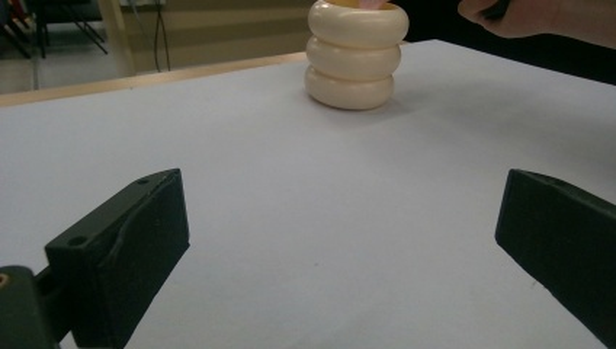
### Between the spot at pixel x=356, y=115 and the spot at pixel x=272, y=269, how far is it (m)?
0.213 meters

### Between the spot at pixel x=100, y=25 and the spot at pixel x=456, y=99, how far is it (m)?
3.516 meters

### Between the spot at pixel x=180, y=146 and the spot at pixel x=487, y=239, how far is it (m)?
0.241 meters

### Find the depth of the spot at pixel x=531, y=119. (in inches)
14.1 inches

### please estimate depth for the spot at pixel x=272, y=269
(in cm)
17.1 centimeters

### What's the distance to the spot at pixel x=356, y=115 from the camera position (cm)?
33.6 centimeters

